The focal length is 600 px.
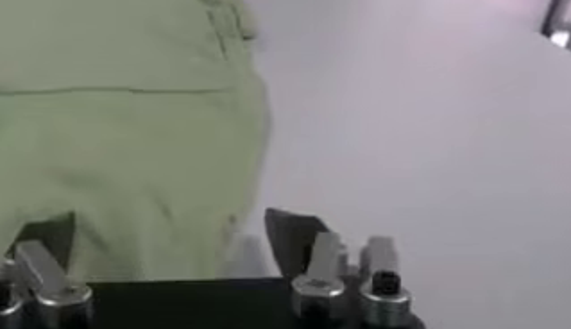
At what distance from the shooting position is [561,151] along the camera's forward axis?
1.204 feet

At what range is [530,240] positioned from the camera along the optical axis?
28.9 centimetres

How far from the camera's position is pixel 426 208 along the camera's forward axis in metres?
0.294

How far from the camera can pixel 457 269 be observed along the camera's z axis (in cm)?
26.2

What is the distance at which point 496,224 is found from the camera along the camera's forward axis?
29.3cm

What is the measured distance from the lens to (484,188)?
1.043 feet
